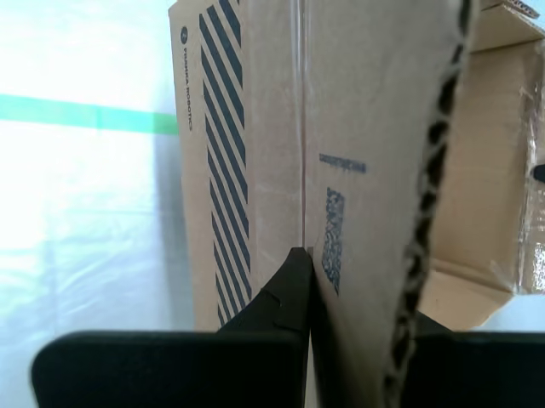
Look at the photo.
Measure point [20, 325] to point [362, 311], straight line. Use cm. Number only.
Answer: 22.4
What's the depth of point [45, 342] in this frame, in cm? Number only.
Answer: 20.4
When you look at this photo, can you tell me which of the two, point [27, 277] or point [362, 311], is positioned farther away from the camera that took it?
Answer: point [27, 277]
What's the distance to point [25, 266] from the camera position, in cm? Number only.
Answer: 20.7
